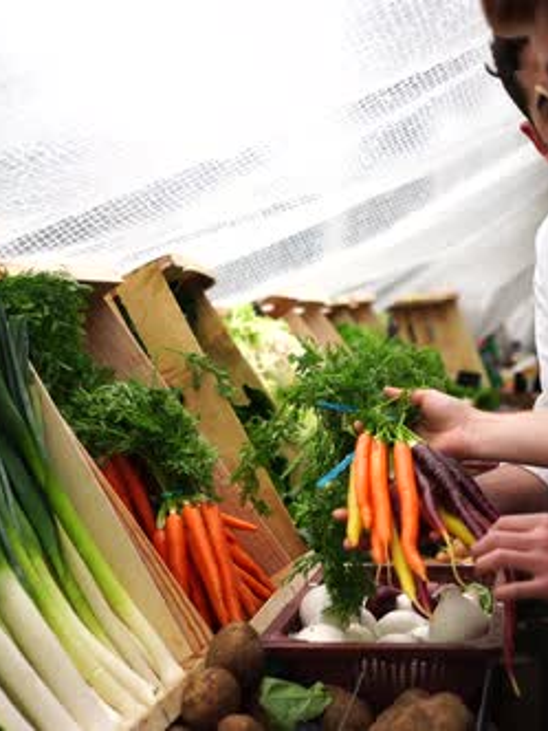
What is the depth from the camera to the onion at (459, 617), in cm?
233.4
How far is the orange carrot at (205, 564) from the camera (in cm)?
268.8
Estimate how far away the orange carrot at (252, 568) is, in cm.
291.9
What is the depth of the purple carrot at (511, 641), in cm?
207.4
